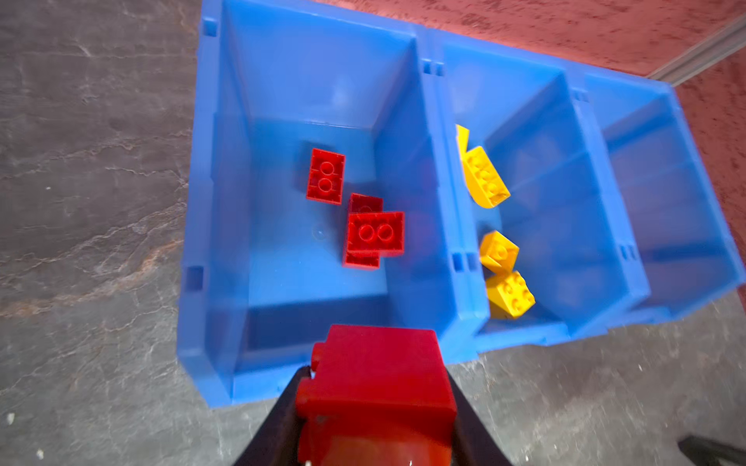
Looking at the frame, which way is the red lego at <327, 162> from the yellow brick at <509, 293>, up or down?
Answer:
Up.
Please say whether the red lego at <327, 162> appears left or right of the yellow brick at <509, 293> in the photo.
Answer:
Left.
Is the red lego at <327, 162> too wide to fit between gripper fingers that open to 0.014 meters? (Y/N)
Answer:
Y.
